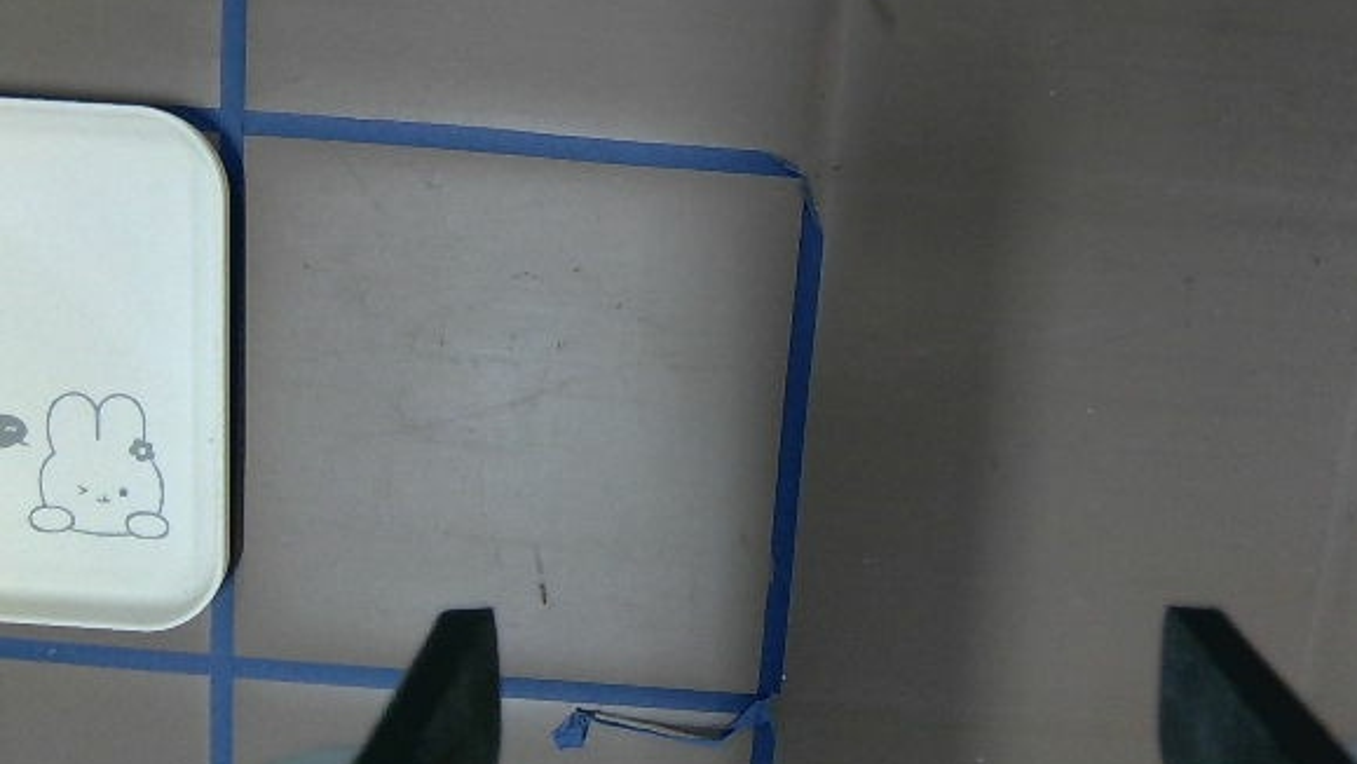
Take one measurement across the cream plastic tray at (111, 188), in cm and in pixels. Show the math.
Actual span: about 22.6 cm
Edges: (114, 106), (114, 626)
Apparent span = 626 - 106 = 520 px
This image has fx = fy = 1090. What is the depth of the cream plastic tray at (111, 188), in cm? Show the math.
Distance = focal length * actual span / apparent span = 1090 * 22.6 / 520 = 47.4 cm
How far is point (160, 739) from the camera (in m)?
0.48
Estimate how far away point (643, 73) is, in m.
0.44
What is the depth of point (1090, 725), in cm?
48.6
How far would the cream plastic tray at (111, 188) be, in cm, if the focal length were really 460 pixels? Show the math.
Distance = focal length * actual span / apparent span = 460 * 22.6 / 520 = 20.0 cm
